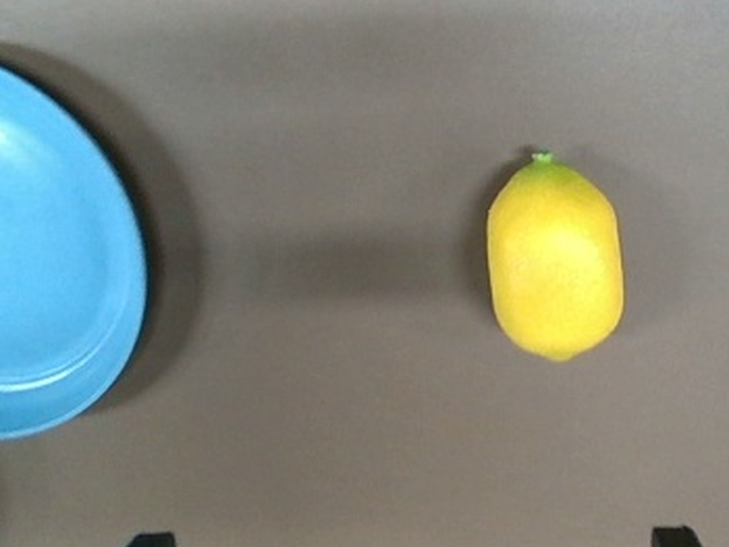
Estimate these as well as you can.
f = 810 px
With the gripper opened to 10 centimetres, will the lemon fit between the fingers? True or false? -> True
The lemon — real length? Tell me briefly. -> Tip to tip, the lemon measures about 9.1 centimetres.
How far back from the lens is the lemon? Tell me briefly. -> The distance between the lens and the lemon is 32.8 centimetres.
